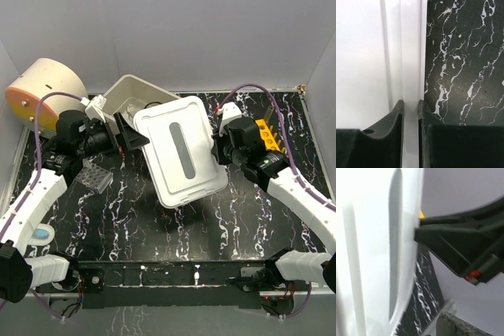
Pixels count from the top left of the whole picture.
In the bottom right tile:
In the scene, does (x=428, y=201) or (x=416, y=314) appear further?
(x=428, y=201)

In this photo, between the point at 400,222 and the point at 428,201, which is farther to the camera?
the point at 428,201

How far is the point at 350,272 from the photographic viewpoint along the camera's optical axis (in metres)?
0.16

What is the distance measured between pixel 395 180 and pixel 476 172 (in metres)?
0.57

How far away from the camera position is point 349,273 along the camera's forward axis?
16.0 cm

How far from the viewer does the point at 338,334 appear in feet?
0.57

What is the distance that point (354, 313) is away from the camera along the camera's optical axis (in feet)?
0.60

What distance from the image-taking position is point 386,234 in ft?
0.75

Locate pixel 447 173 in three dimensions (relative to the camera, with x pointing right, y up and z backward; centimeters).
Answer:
(6.5, 20.1, -77.6)

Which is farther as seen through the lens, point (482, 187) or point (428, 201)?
point (428, 201)

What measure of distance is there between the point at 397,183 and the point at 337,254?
11.0 centimetres

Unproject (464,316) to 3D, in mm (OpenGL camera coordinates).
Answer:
(131, -199, -889)

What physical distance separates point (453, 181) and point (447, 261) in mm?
476

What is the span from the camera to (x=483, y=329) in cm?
87.7

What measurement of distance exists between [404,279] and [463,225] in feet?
0.29

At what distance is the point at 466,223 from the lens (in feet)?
1.07

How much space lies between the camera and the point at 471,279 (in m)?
0.34
